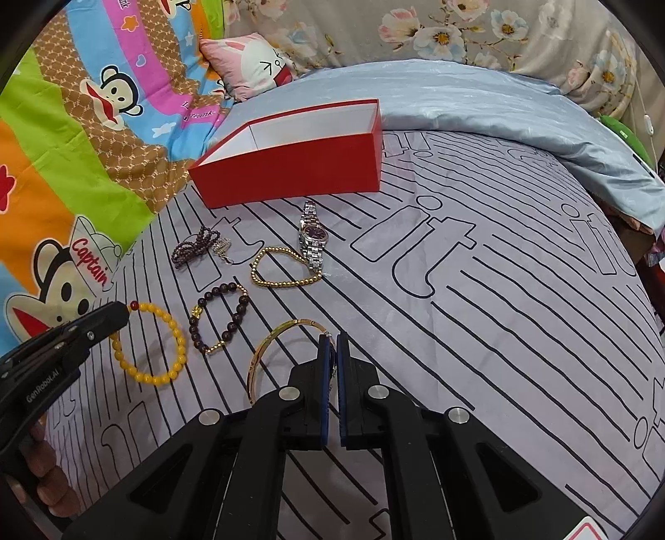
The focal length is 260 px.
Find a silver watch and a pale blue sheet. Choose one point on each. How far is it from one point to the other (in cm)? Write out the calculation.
Silver watch: at (312, 235), depth ≈ 22.1 cm
Pale blue sheet: at (421, 94), depth ≈ 42.7 cm
Difference in the image plane ≈ 41.6 cm
Depth difference = 42.7 - 22.1 = 20.6 cm
Straight-line distance = √(difference in the image plane² + depth difference²) = √(41.6² + 20.6²) = 46.4 cm
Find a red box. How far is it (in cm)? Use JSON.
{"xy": [324, 148], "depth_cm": 22.6}
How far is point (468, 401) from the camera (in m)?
0.12
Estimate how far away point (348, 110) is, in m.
0.34
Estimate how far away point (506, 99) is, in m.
0.42
